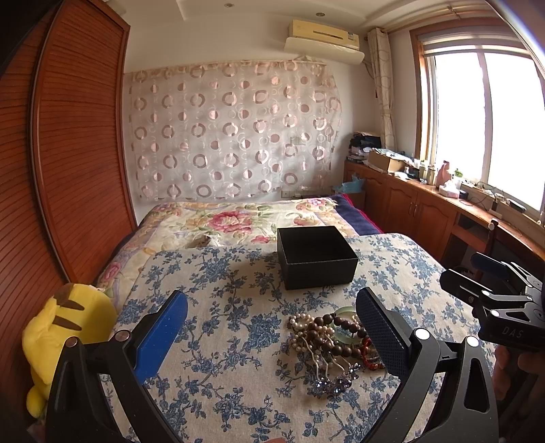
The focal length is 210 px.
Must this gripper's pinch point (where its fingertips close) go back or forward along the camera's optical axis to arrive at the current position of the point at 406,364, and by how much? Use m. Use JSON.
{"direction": "back", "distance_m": 0.077}

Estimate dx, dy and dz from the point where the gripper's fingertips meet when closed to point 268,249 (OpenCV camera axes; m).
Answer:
(-0.007, 0.004, 0.339)

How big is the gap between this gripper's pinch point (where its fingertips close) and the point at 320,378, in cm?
17.3

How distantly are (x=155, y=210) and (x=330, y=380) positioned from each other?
1.481 meters

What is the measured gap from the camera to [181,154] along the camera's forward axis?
6.236 feet

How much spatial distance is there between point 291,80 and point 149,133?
1.562 meters

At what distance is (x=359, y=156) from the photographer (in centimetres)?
205.9

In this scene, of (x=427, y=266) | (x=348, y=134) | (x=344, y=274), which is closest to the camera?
(x=344, y=274)

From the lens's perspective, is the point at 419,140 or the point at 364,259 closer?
the point at 364,259

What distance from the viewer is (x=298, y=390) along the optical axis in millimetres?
194

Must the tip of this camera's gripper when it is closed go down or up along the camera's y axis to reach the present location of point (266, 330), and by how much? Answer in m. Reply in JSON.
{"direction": "down", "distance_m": 0.106}

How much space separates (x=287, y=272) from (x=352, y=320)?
0.130 metres

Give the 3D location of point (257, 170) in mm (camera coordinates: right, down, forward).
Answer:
(-153, -651, 2145)

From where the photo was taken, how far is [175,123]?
1.741 metres

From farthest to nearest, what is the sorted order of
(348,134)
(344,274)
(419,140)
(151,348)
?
(348,134) → (419,140) → (344,274) → (151,348)

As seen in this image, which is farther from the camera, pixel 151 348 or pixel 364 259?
pixel 364 259

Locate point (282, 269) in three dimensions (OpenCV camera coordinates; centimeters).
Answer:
(1.9, 6.6, 37.2)

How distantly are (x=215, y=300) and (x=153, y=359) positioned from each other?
27.6cm

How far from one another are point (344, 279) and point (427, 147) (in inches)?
81.24

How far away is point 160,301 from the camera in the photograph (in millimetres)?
315

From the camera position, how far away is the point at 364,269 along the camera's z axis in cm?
39.9

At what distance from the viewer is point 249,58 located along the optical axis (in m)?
1.592

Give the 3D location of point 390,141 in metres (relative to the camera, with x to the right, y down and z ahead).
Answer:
(1.268, -0.968, 1.846)

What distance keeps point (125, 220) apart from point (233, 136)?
134.3cm

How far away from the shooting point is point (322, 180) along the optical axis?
229.3 cm

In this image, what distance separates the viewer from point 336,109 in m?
1.959

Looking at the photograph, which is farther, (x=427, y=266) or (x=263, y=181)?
(x=263, y=181)
